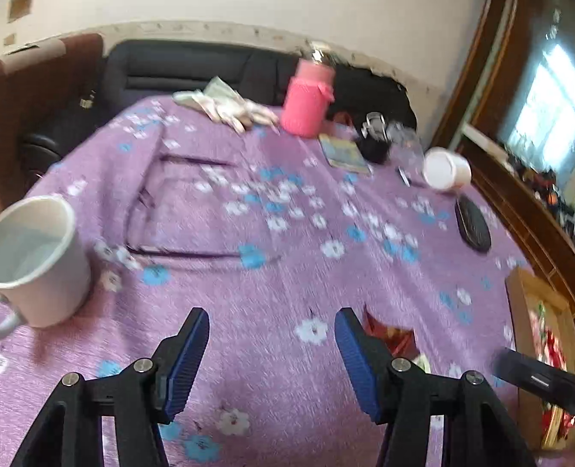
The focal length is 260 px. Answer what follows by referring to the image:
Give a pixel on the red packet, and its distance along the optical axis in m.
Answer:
[390,335], 0.182 m

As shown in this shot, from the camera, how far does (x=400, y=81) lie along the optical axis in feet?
4.69

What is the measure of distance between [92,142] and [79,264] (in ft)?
0.89

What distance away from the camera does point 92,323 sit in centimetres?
14.0

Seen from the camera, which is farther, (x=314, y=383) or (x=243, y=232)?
(x=243, y=232)

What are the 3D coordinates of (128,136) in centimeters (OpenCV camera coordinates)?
(-24.0, -15.3, 33.3)

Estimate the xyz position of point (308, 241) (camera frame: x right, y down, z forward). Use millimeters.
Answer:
(21, 8, 270)

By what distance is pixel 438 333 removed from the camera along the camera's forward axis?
22.1cm

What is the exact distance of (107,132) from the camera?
32.7 cm

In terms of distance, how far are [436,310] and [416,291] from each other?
1.28 inches

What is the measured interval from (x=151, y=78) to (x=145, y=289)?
138.0 cm

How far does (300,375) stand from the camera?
16.8 centimetres

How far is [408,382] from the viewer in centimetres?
6.4

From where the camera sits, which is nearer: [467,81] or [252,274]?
[252,274]

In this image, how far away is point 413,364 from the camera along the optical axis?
0.07 m

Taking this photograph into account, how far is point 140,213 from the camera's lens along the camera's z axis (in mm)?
230

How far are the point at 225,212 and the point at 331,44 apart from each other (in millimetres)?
1537

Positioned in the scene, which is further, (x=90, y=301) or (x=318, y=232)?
(x=318, y=232)
